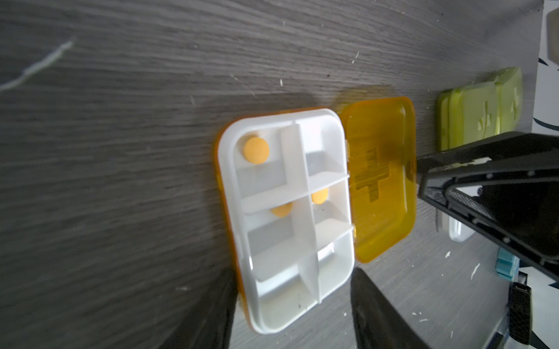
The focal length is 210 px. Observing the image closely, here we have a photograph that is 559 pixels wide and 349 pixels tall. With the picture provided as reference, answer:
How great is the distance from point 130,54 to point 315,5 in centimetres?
8.9

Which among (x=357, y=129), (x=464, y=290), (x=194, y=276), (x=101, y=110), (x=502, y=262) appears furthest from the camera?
(x=502, y=262)

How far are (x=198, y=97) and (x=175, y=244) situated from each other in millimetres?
56

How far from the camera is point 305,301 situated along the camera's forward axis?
4.05 inches

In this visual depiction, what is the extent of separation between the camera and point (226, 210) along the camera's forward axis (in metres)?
0.091

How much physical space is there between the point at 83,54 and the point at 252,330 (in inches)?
5.03

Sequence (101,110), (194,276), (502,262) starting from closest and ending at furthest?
1. (101,110)
2. (194,276)
3. (502,262)

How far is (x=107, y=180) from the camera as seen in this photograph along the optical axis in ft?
0.239

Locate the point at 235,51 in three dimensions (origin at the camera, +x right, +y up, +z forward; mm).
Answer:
(-18, 50, 88)

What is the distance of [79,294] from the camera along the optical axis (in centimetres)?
7.3

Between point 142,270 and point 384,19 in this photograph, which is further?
point 384,19

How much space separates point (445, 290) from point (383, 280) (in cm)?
13.7

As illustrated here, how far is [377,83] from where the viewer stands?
0.136 meters

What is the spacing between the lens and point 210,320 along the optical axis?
0.072 meters

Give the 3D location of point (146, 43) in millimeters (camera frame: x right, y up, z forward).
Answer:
(-46, 43, 73)

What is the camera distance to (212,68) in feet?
0.275

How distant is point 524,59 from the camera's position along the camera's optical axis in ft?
1.081

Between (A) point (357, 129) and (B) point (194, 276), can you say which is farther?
(A) point (357, 129)

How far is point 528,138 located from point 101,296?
24.0 cm

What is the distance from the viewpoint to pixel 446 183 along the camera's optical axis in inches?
4.82

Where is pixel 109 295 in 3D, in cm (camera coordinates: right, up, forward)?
(-6.0, -4.0, 7.8)

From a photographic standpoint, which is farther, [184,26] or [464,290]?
[464,290]

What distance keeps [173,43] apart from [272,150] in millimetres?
53
